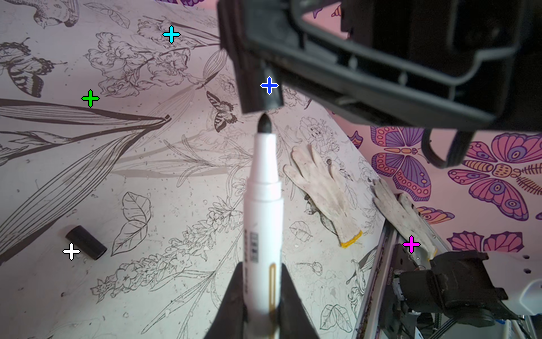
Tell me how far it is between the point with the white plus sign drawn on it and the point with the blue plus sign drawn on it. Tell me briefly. Best guess: 0.25 metres.
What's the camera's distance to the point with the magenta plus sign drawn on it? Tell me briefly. Somewhere near 0.49 metres.
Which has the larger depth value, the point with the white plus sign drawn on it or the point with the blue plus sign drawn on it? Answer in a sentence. It's the point with the white plus sign drawn on it.
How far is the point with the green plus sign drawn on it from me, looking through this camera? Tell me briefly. Estimated at 0.26 metres.
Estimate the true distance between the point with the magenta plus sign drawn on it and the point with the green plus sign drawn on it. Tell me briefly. Approximately 0.71 metres.
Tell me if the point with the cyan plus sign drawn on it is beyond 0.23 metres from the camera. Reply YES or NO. YES
